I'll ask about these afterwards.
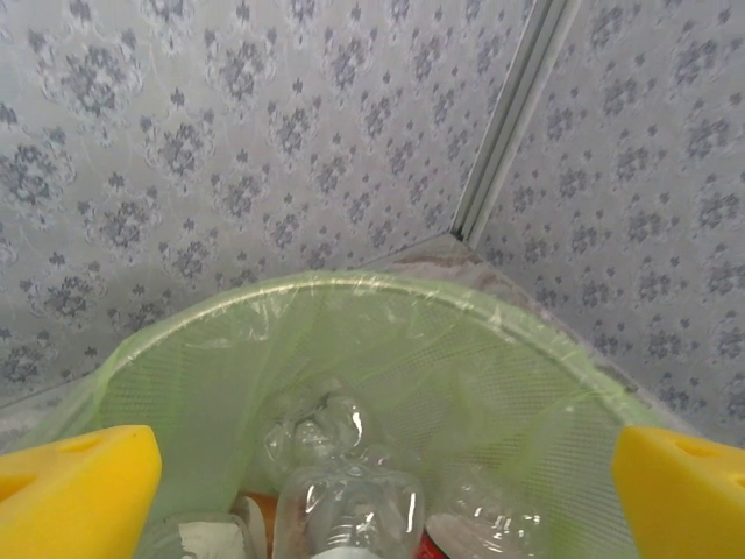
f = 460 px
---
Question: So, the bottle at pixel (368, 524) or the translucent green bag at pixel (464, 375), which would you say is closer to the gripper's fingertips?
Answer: bottle

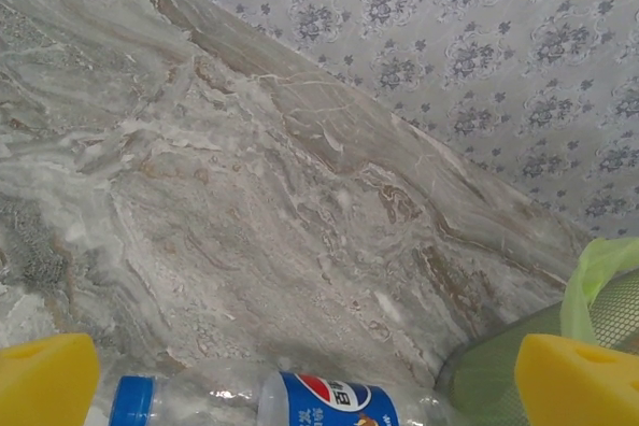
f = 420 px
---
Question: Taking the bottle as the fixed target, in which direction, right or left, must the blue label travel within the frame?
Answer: left

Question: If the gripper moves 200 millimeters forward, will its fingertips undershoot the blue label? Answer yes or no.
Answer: no

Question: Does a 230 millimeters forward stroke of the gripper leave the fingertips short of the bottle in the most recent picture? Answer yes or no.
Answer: no

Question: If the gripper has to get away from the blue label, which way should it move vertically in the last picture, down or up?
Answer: up

